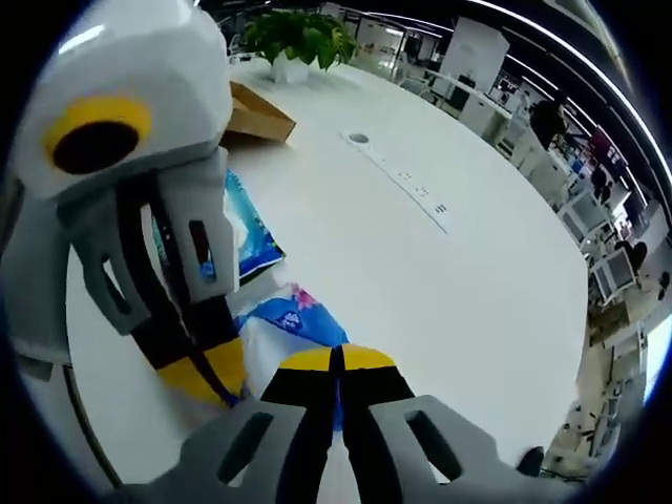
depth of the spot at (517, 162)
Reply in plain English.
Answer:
Somewhere near 166.3 centimetres.
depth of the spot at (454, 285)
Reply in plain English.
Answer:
Somewhere near 24.7 centimetres.
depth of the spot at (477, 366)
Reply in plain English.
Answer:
Somewhere near 19.1 centimetres.
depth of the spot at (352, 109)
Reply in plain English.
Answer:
Somewhere near 48.9 centimetres.
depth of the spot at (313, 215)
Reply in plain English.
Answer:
Somewhere near 26.8 centimetres.
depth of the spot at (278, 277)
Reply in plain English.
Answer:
Somewhere near 21.6 centimetres.
